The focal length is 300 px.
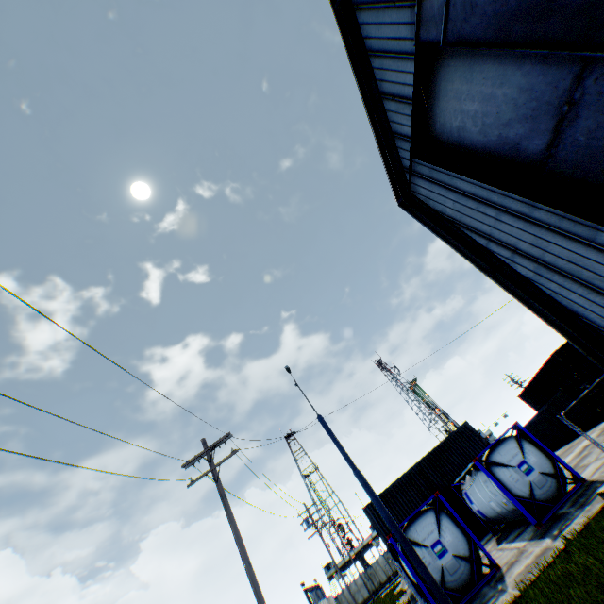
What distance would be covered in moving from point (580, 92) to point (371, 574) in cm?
6667

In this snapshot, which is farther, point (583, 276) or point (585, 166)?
point (583, 276)

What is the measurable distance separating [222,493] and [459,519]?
992 centimetres

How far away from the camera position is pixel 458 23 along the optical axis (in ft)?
26.2

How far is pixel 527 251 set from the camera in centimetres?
1000

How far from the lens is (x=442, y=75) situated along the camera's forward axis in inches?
384

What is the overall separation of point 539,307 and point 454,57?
858 cm

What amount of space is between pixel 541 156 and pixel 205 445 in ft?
52.0

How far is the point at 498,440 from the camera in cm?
1442

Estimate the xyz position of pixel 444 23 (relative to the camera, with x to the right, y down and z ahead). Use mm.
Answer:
(3869, -7597, 8227)

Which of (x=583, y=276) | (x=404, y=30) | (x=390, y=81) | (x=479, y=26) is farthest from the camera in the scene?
(x=390, y=81)

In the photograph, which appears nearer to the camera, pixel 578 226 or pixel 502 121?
pixel 578 226

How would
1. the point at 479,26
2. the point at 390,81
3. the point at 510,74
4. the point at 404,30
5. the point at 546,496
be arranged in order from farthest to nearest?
1. the point at 546,496
2. the point at 390,81
3. the point at 404,30
4. the point at 510,74
5. the point at 479,26

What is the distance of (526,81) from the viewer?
26.2 ft

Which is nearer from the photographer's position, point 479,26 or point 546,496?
point 479,26

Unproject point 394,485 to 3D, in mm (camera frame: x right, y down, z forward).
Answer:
(7931, 15822, 26031)

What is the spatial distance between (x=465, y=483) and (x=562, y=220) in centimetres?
1568

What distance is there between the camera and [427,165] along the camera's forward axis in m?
11.6

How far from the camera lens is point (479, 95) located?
9.12m

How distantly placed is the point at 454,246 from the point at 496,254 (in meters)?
1.57

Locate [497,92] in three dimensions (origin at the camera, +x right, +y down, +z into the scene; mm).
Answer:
(5618, -6024, 8664)

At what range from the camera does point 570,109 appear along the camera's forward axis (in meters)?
7.52

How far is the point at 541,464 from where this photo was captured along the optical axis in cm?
1331
